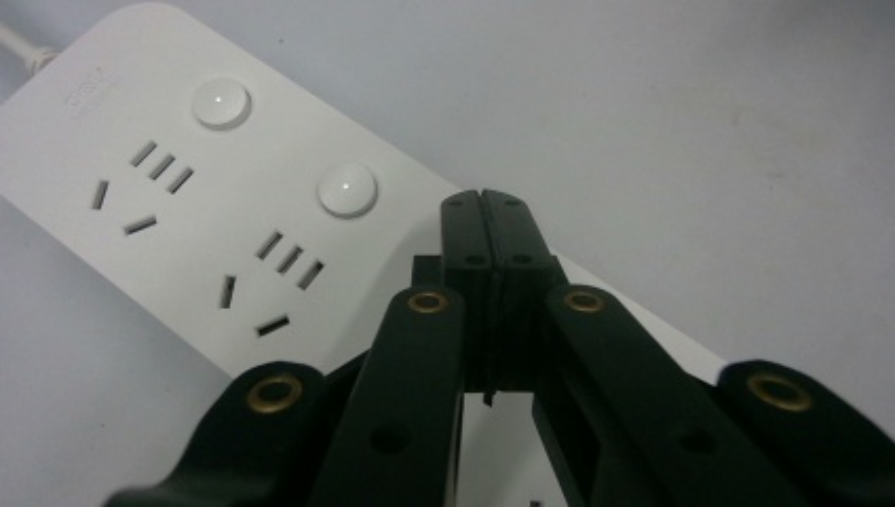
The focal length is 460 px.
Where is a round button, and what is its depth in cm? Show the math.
Position in the image: (222, 100)
Opposite edges: (193, 104), (250, 104)
Apparent span = 250 - 193 = 57 px
Physical span ≈ 1.5 cm
Depth = focal length × physical span / apparent span = 460 × 1.5 / 57 = 12.1 cm
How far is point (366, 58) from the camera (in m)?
0.164
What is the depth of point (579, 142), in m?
0.157
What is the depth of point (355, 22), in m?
0.169
